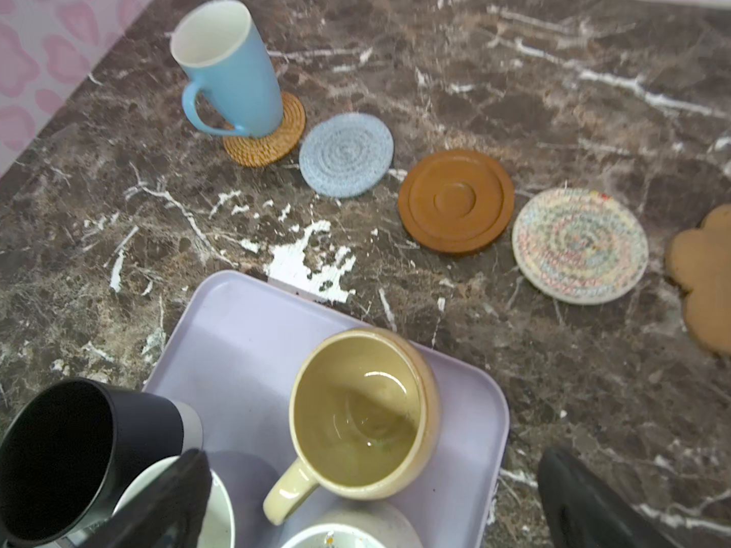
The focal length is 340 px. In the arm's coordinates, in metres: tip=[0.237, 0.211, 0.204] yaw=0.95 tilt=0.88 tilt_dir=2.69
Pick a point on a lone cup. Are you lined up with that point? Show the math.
Lone cup: pixel (230, 67)
Going straight down, the gripper lands at: (405, 444)
Error right in the picture ≈ -0.149 m
Error up in the picture ≈ 0.300 m
Picture right, in the arm's axes = (cos(yaw), sin(yaw)) = (cos(0.95), sin(0.95)) = (0.582, 0.813)
Picture up, in the arm's axes = (-sin(yaw), cos(yaw)) = (-0.813, 0.582)
Move = error right * picture right + error up * picture up = -0.149 * (0.582, 0.813) + 0.300 * (-0.813, 0.582) = (-0.331, 0.053) m
Target = tip + move = (0.237, 0.211) + (-0.331, 0.053) = (-0.094, 0.264) m
Length of the move = sqrt((-0.331)^2 + 0.053^2) = 0.335 m
Lined up (within 0.02 m)? 0.335 >= 0.02, so no
